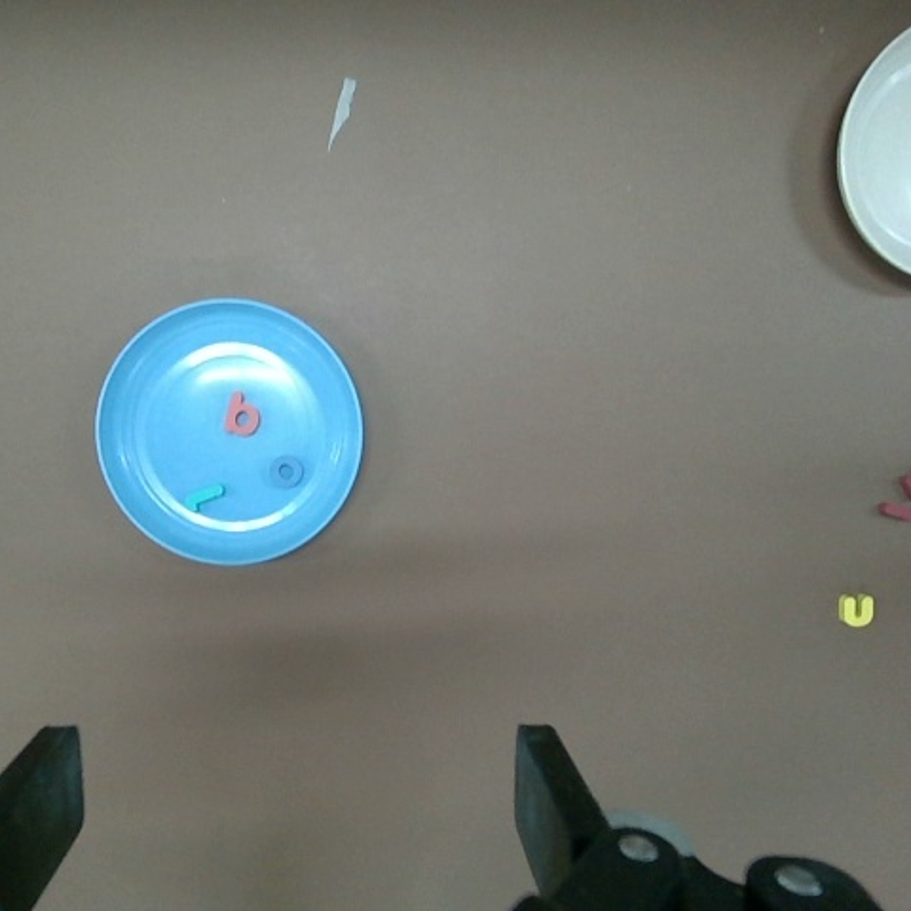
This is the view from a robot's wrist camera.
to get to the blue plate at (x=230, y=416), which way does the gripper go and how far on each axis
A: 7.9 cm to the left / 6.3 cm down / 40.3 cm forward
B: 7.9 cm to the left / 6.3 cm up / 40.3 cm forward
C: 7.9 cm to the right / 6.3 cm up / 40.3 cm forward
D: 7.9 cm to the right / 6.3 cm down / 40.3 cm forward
B
